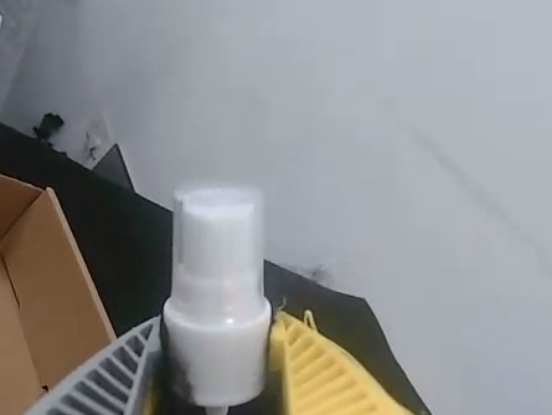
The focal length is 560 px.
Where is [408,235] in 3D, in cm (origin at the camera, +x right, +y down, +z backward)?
(18.7, 4.0, -80.6)

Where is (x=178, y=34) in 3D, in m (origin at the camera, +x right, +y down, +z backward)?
(-0.208, -0.366, -1.199)

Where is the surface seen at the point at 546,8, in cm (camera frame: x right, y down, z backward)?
(34.3, -25.3, -75.0)

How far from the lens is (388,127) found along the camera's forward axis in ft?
2.807

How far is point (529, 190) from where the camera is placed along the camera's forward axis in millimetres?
726

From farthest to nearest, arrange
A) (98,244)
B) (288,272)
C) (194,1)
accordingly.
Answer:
1. (194,1)
2. (288,272)
3. (98,244)

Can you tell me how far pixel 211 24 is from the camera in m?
1.140

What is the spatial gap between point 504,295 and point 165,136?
724mm

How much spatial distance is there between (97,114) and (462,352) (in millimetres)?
980

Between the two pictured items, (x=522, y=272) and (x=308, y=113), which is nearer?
(x=522, y=272)

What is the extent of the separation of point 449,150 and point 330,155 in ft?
0.626

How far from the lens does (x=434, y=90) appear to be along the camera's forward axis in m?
0.822

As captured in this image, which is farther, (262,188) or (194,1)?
(194,1)

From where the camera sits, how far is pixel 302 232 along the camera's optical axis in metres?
0.920

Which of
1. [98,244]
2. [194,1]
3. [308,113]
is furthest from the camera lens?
[194,1]

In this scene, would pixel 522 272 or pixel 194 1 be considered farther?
pixel 194 1

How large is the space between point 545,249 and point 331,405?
0.685m

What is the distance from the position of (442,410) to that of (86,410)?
718mm

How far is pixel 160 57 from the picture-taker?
1218 millimetres

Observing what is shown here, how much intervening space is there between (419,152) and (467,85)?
0.351 ft

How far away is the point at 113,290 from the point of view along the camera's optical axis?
395mm

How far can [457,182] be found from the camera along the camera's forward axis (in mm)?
780

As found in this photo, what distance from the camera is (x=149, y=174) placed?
3.845 ft
